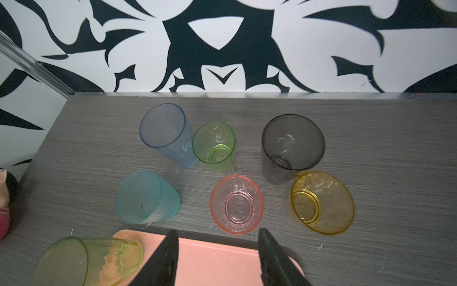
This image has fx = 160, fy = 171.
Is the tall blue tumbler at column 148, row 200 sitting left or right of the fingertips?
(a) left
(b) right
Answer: a
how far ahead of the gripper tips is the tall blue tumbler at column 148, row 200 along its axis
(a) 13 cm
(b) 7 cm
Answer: a
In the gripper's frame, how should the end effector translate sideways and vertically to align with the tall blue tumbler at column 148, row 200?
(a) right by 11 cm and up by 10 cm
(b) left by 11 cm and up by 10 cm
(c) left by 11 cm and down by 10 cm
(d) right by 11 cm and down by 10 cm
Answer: c
